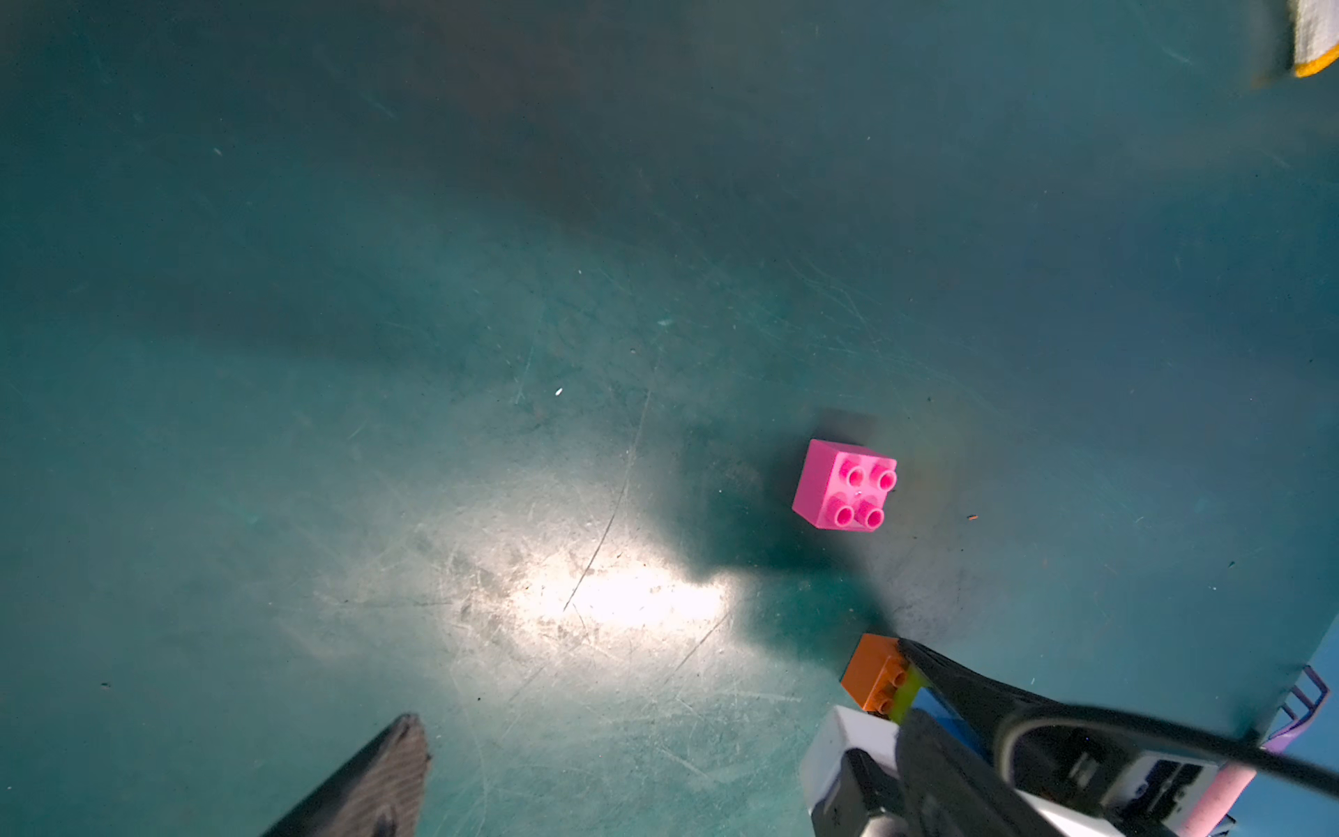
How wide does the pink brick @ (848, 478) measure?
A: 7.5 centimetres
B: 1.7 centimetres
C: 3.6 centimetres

C

